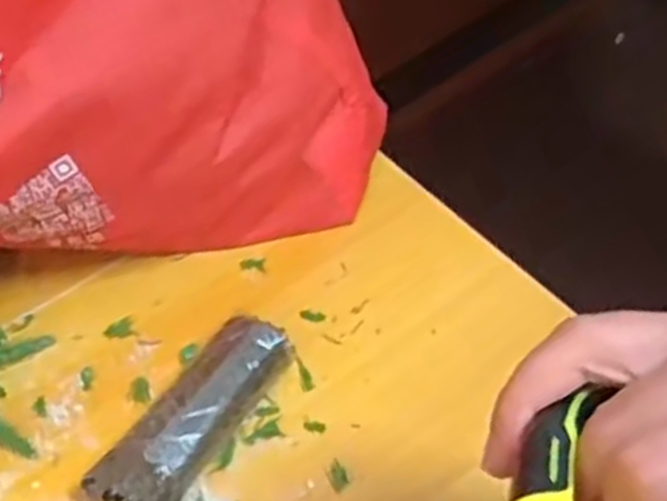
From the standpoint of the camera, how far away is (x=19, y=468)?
0.41 metres

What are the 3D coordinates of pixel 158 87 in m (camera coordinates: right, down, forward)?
(-0.077, -0.072, 0.406)

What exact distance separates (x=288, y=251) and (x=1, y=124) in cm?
17.6

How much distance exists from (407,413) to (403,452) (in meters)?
0.02

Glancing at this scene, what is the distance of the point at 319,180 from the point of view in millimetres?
490

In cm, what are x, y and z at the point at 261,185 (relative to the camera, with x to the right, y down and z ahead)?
(-3.7, -3.4, 47.3)

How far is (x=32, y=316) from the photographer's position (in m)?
0.47

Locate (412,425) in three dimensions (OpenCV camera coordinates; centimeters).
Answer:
(3.8, 8.3, 43.3)

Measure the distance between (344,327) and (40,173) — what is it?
0.17m

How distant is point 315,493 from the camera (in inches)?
15.99

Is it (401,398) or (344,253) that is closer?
(401,398)

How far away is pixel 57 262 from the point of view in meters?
0.48

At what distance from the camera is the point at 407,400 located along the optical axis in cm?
44.2

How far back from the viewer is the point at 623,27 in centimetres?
65.2

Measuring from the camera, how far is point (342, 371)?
0.45 meters

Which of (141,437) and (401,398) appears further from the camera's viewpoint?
(401,398)

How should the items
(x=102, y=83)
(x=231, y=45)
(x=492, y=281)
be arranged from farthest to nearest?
1. (x=492, y=281)
2. (x=231, y=45)
3. (x=102, y=83)

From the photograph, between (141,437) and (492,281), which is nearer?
(141,437)

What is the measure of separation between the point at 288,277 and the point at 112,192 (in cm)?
10.9

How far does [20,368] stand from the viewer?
0.44 metres

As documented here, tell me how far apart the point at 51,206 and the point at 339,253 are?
0.16 meters

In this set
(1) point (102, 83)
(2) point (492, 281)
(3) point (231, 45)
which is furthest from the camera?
(2) point (492, 281)

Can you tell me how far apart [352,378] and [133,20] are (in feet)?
0.64
